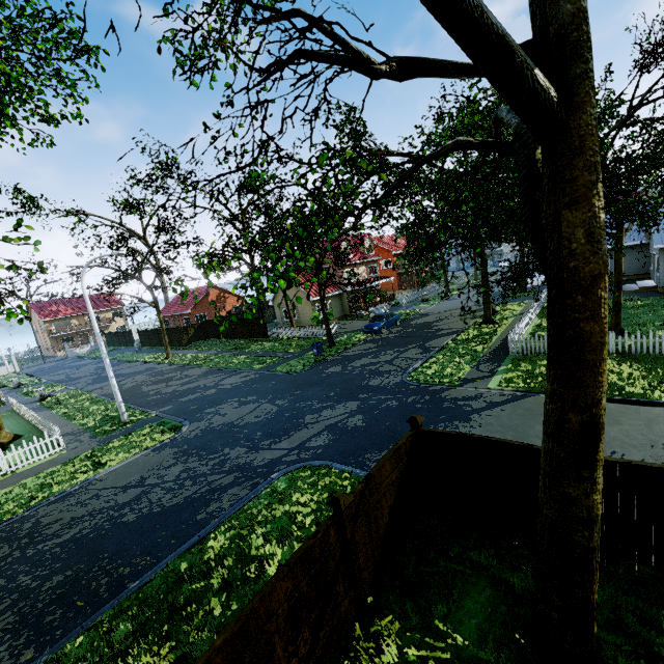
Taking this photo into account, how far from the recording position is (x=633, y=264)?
29750 millimetres

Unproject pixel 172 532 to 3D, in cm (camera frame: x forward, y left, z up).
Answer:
(874, 419, -529)

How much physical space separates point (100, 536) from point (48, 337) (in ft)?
219

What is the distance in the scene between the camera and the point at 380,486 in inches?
248

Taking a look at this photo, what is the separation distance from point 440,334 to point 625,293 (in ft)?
48.6

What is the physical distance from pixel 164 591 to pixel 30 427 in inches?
751

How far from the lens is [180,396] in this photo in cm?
2073

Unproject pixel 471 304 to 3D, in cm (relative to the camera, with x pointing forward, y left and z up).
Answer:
(3394, -1426, 281)

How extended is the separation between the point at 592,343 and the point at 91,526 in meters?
12.7

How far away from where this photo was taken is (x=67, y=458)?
1453 centimetres

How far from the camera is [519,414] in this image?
11.4 m

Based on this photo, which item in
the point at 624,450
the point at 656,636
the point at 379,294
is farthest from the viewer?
the point at 379,294

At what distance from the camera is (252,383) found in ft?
68.0

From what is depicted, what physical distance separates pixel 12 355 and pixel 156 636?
59.9 metres

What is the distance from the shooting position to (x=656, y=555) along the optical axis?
5.25m

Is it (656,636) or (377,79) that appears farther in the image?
(656,636)

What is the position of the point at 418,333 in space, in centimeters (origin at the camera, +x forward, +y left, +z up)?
(2569, -670, -12)

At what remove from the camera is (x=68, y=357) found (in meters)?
52.8

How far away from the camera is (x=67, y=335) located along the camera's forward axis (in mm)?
60938

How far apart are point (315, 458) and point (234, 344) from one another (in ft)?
84.6

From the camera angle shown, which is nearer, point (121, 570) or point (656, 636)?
point (656, 636)

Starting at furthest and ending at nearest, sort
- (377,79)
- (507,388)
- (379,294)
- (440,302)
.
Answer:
(379,294)
(440,302)
(507,388)
(377,79)

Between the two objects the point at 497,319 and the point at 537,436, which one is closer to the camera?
the point at 537,436
